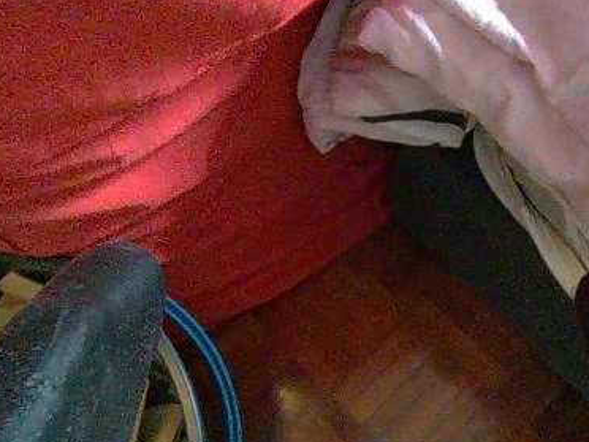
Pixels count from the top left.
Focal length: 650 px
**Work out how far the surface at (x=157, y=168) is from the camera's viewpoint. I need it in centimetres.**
Around 39.8 centimetres

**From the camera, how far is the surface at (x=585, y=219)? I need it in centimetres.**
Around 37.3 centimetres

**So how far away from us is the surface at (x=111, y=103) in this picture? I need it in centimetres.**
Around 28.6 centimetres

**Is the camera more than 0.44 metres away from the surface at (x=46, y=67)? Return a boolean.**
False

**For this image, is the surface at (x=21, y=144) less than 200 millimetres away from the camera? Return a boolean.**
False

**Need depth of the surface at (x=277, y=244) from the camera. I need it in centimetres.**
Around 60.1 centimetres

